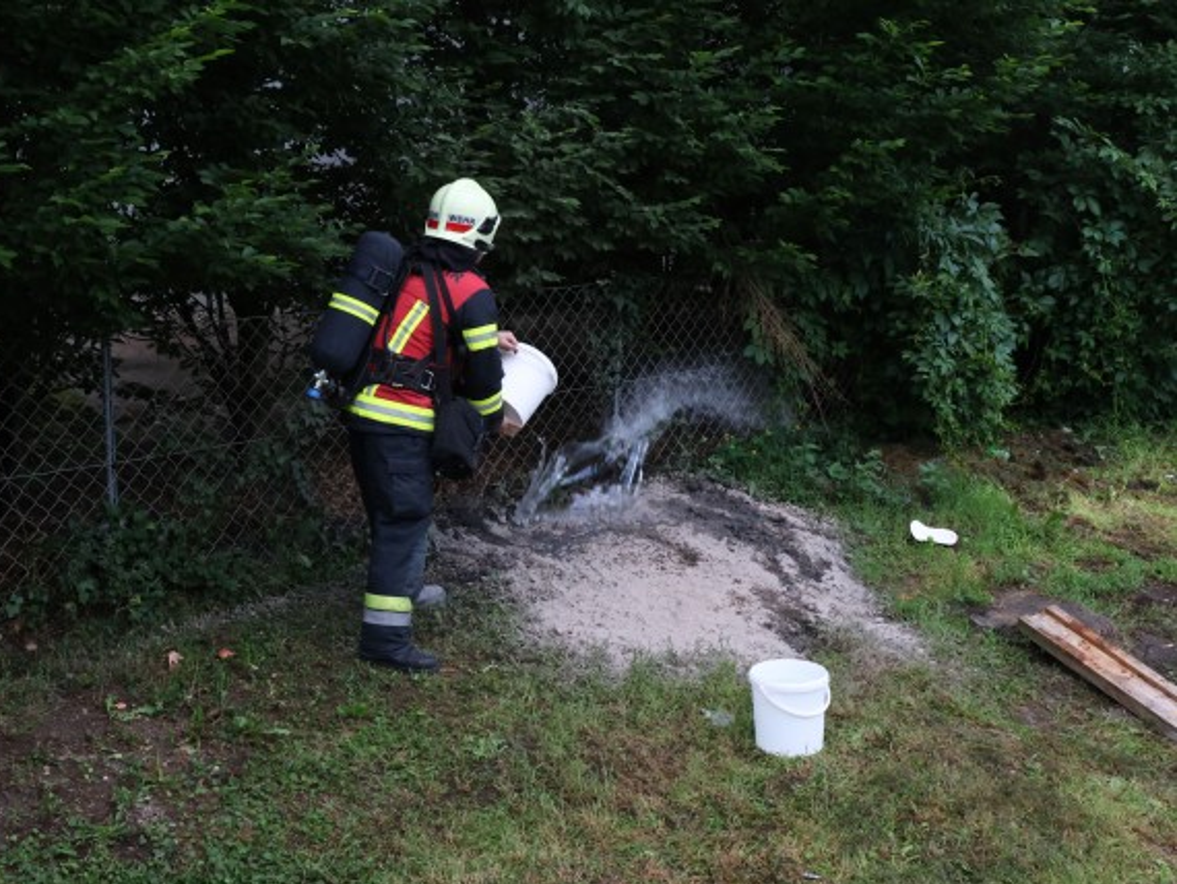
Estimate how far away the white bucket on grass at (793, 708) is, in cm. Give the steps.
Endpoints: (789, 658), (789, 757)
True size ~ 33.9 cm
Apparent size = 757 - 658 = 99 px
Focal length ~ 1290 px
Distance = focal length * true size / apparent size = 1290 * 33.9 / 99 = 441.7 cm
